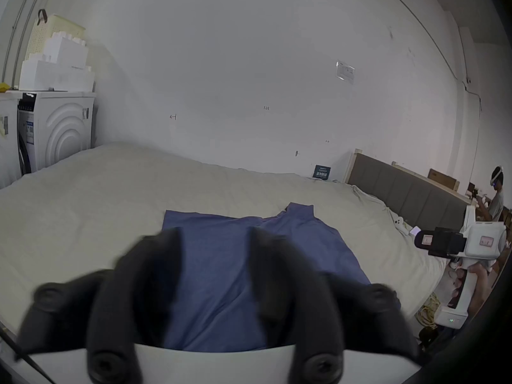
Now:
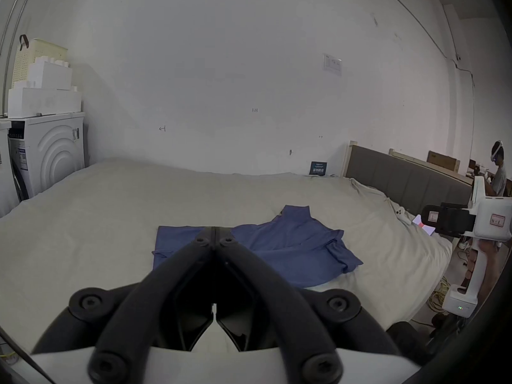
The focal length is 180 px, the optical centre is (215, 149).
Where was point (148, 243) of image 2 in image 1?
[154, 226]
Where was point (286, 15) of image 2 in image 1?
[304, 19]
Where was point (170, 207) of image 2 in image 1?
[177, 193]
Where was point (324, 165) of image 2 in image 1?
[327, 169]
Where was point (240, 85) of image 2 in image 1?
[254, 82]
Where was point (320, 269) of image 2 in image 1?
[323, 265]
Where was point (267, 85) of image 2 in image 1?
[280, 85]
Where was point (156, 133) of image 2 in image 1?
[166, 121]
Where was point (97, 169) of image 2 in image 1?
[103, 150]
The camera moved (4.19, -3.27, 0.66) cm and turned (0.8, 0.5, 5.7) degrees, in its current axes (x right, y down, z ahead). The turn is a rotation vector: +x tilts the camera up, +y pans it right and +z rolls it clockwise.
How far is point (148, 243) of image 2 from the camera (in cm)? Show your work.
Match in image 1: (154, 226)
Lens distortion: too large to triangulate
Estimated depth ≈ 47.4 cm
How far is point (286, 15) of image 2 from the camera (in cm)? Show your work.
Match in image 1: (304, 19)
Lens distortion: too large to triangulate
Estimated depth ≈ 112.1 cm
